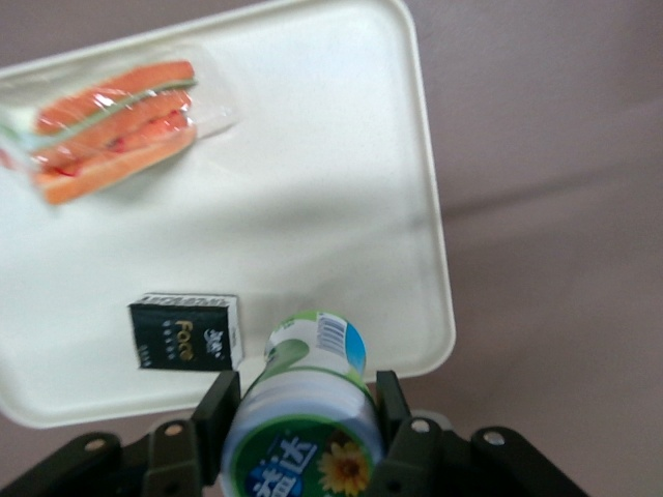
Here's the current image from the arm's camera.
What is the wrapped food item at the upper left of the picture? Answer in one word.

Sandwich

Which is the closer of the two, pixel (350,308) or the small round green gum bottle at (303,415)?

small round green gum bottle at (303,415)

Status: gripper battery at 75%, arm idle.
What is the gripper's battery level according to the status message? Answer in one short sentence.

The gripper's battery is at 75%.

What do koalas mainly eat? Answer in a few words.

Eucalyptus leaves

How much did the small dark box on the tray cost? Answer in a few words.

Can't tell from the photo

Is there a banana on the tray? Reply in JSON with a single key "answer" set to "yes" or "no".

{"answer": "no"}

